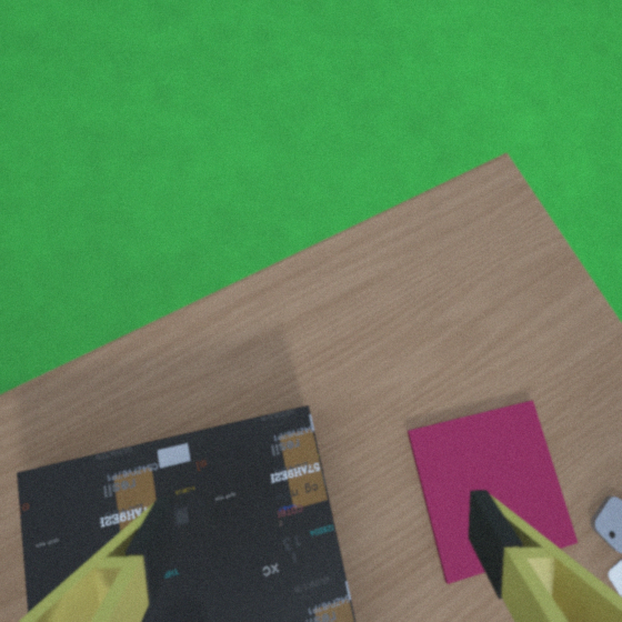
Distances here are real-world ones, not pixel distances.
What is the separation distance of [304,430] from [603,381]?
19.2 centimetres

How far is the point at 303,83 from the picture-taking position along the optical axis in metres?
1.01

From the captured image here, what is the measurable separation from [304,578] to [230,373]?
106mm

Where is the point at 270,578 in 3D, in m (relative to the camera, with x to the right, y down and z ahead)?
(-0.019, 0.123, 0.198)

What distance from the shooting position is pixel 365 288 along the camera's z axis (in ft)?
0.85

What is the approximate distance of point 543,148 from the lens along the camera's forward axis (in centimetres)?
106.2

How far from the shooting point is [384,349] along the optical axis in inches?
9.95

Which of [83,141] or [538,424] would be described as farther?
[83,141]

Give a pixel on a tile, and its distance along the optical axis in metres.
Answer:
[491, 463], 0.242 metres

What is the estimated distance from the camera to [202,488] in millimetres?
203

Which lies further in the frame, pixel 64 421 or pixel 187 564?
pixel 64 421

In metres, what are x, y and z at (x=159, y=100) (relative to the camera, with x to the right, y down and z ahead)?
(-0.336, -0.466, 0.954)

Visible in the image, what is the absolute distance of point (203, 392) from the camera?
234 mm

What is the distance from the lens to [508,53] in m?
1.12

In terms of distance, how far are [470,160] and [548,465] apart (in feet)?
3.06

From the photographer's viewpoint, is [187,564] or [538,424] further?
[538,424]

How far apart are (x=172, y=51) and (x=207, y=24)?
11.2 centimetres

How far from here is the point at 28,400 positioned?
22.1cm
